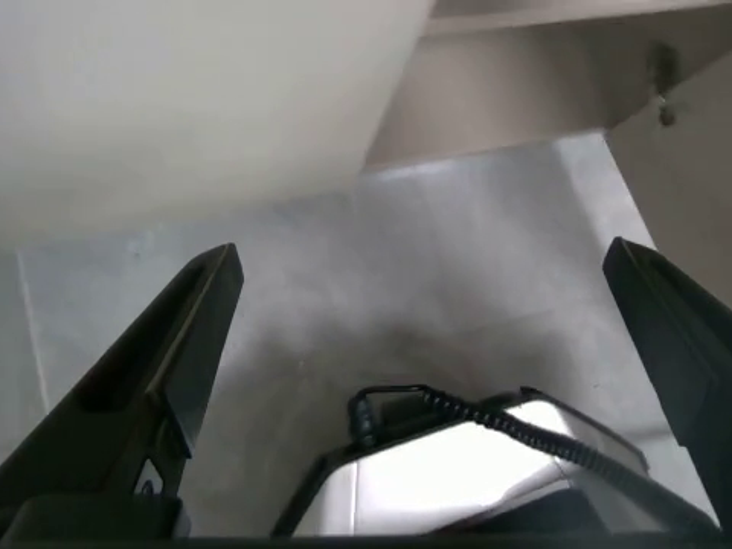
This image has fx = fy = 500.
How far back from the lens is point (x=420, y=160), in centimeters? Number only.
70.8
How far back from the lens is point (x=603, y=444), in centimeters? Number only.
51.9
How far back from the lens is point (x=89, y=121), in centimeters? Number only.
33.2
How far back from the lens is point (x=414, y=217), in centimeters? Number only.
75.2
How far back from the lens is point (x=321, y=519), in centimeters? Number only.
45.5
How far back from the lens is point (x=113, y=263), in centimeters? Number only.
66.7
